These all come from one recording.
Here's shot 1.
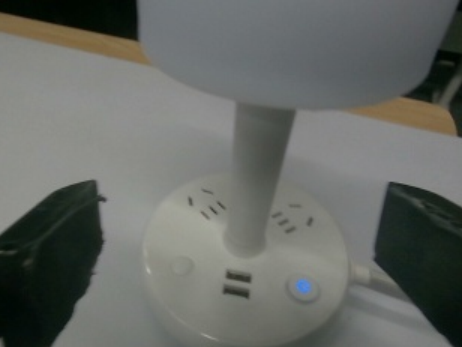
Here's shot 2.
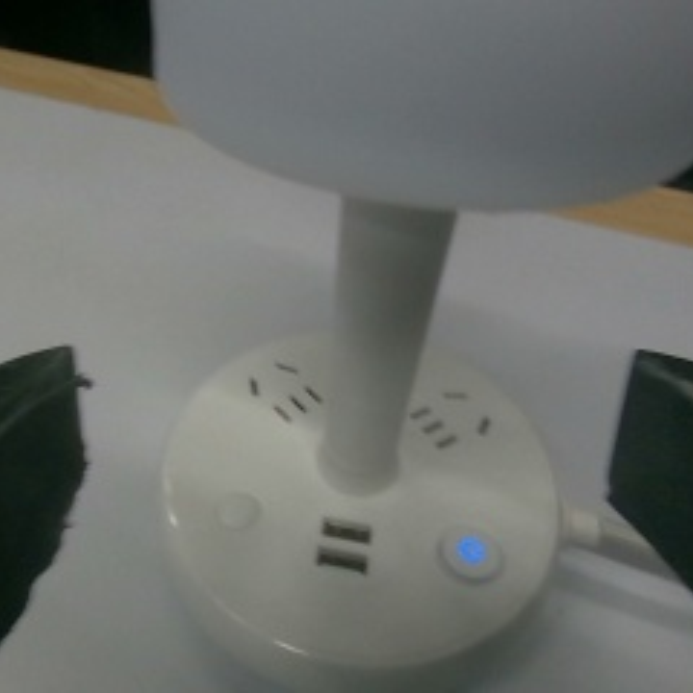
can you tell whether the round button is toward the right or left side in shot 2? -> Right.
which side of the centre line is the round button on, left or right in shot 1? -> Right.
